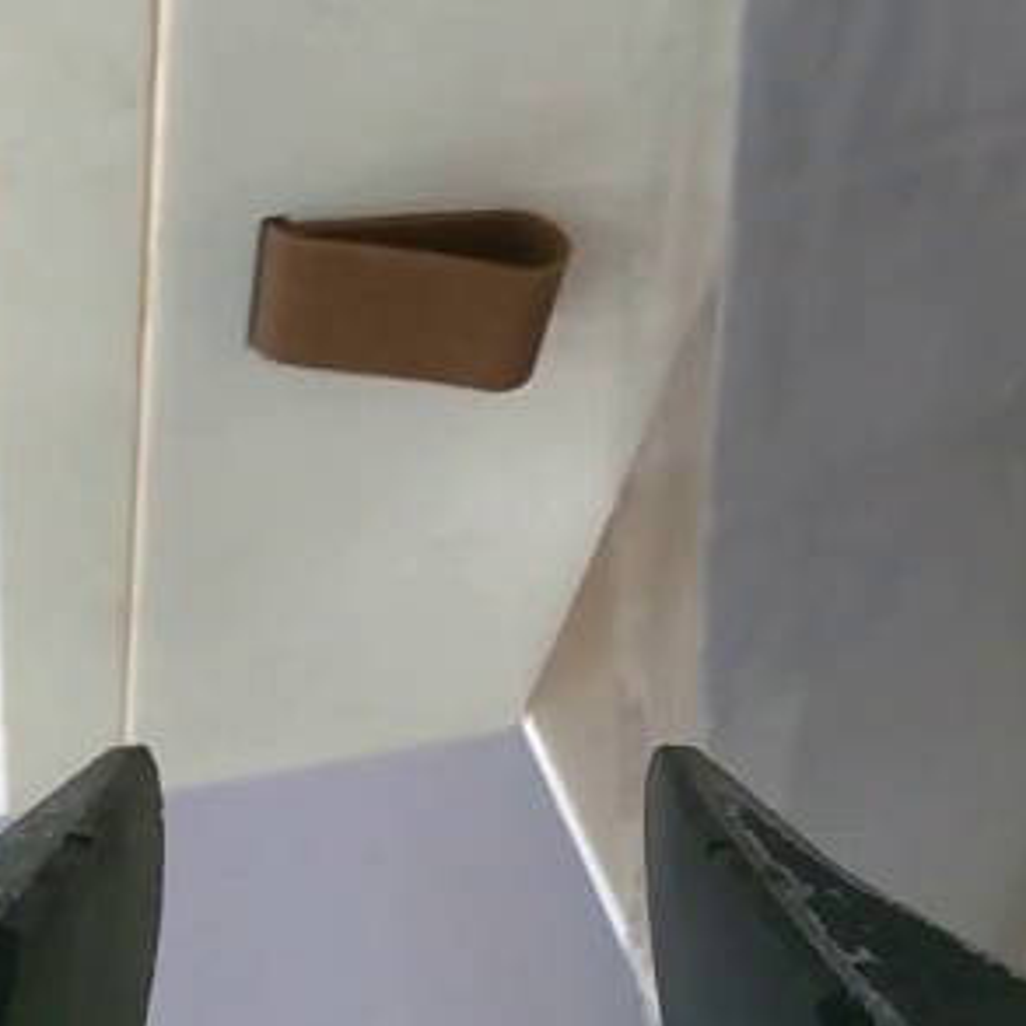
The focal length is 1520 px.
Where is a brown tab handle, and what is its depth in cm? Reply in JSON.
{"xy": [407, 295], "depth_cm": 18.0}
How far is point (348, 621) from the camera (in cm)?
24.3
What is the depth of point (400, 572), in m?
0.24
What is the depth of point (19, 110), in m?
0.15
